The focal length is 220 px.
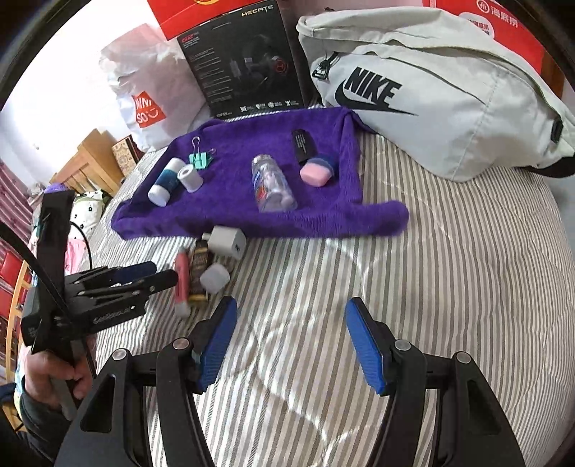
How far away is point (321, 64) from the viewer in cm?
27.1

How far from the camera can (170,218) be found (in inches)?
9.10

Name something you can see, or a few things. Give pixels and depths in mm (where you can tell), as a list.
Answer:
- striped bed cover (413,287): 169 mm
- pink soap-like block (315,175): 233 mm
- black headset box (244,61): 291 mm
- grey Nike bag (431,108): 162 mm
- white charger plug (225,241): 208 mm
- clear bottle (271,183)

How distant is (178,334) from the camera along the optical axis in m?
0.193

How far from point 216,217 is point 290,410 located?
190mm

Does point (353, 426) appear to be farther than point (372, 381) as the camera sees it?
Yes

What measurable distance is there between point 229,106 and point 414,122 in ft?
1.203

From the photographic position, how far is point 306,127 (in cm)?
30.1

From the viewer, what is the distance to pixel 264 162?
238 millimetres

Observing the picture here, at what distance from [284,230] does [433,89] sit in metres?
0.217

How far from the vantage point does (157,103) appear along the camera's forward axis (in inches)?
12.20

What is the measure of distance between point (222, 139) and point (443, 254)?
0.370m

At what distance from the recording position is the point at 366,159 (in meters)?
0.261

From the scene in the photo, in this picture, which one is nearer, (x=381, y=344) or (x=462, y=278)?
(x=381, y=344)

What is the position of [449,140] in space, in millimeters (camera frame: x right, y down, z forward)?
(166, -110, 170)

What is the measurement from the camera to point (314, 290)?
19.0cm

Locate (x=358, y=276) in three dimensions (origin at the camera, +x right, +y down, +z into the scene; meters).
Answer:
(0.059, 0.028, 0.187)

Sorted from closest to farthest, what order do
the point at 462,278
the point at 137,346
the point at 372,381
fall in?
the point at 372,381 → the point at 462,278 → the point at 137,346
